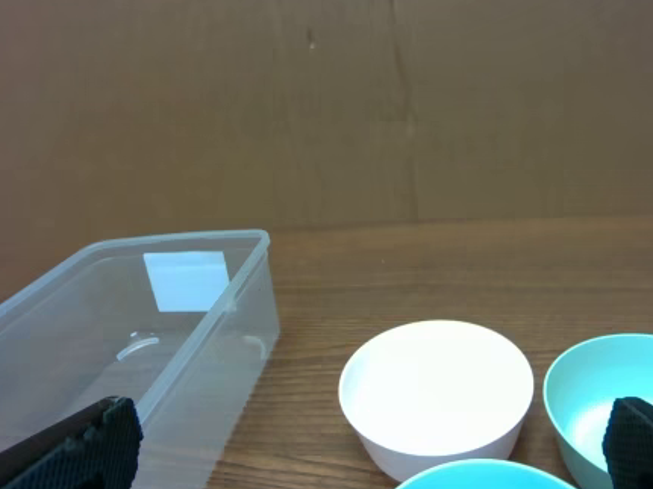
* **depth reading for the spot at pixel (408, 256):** 22.0 in
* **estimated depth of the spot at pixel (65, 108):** 27.8 in
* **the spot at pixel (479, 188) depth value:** 23.2 in
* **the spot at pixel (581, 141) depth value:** 20.9 in
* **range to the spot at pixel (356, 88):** 22.8 in
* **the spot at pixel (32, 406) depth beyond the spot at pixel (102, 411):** 12.0 in
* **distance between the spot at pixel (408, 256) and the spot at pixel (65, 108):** 20.4 in
